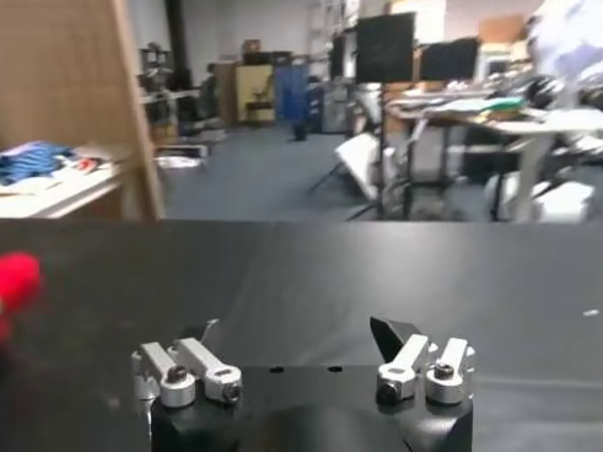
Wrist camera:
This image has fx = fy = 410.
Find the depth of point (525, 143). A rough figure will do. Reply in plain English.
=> Looking through the camera, point (525, 143) is about 143 centimeters away.
